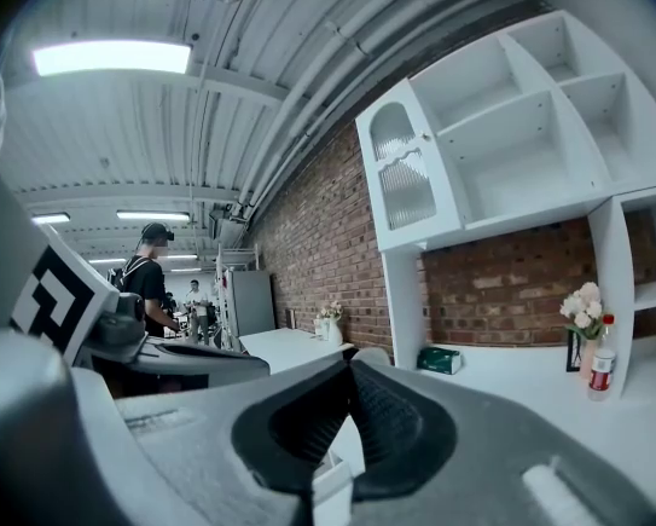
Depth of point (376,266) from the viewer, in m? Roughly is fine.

1.09 m

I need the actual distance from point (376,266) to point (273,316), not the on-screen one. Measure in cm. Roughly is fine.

186 cm

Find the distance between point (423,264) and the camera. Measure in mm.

830 mm

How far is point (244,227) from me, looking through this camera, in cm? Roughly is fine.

355 cm

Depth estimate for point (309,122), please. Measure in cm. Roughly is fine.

141 cm

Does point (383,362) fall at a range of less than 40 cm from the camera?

no

